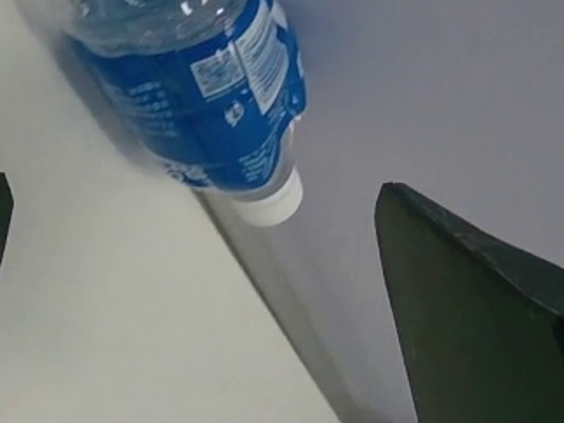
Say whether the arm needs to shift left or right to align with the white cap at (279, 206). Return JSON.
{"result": "right"}
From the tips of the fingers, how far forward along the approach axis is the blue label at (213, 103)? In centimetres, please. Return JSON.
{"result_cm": 5.2}
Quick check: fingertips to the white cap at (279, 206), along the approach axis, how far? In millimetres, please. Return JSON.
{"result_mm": 63}
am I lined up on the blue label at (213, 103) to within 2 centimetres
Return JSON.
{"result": false}
